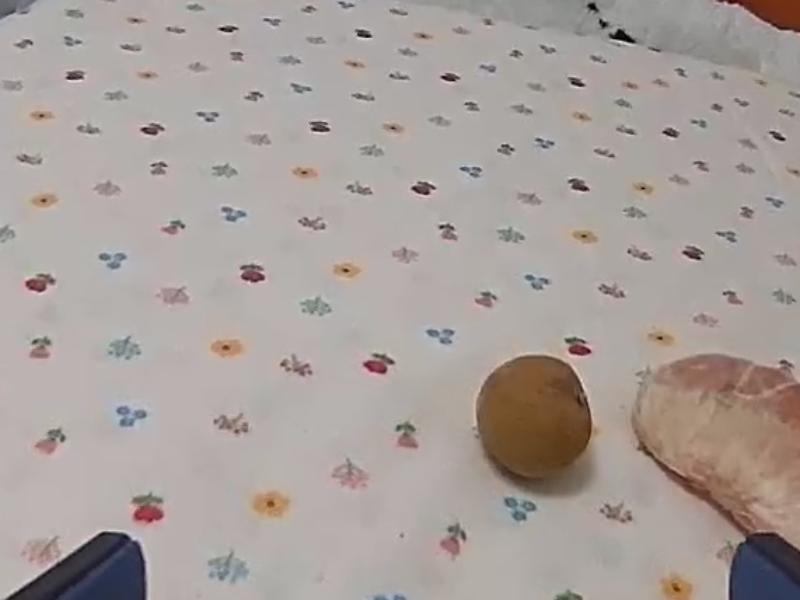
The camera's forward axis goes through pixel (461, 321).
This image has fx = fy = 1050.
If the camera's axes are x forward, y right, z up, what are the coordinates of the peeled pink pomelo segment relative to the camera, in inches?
(9.5, 2.7, -1.2)

